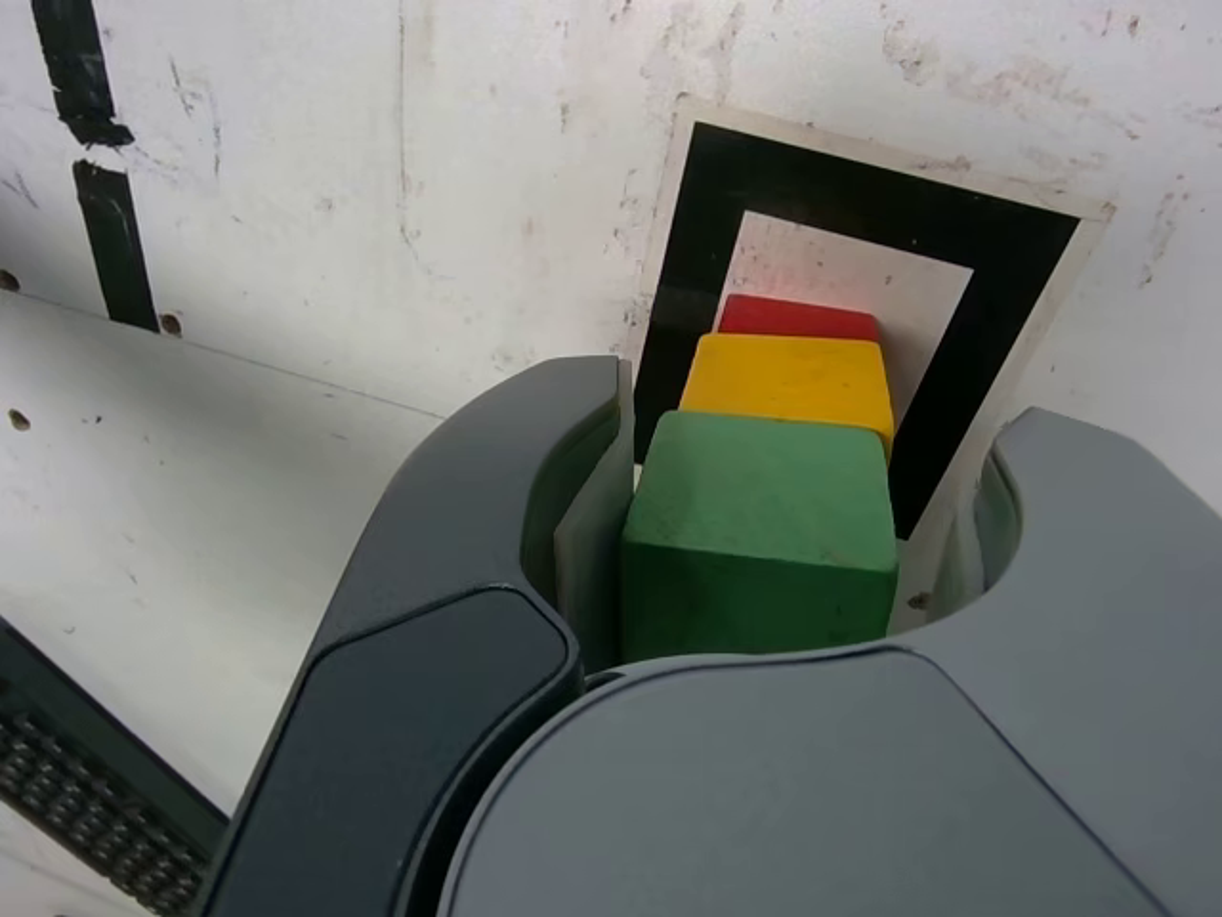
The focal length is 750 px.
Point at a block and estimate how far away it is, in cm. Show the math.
Pixel: (749, 314)
Endpoints: (723, 313), (875, 321)
Size in pixels = sqrt((875 - 723)^2 + (321 - 313)^2) = 152 px
True size: about 4.1 cm
Distance = focal length * true size / size in pixels = 750 * 4.1 / 152 = 20.2 cm
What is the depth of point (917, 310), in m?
0.200
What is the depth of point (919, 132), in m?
0.177
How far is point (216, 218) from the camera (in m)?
0.233
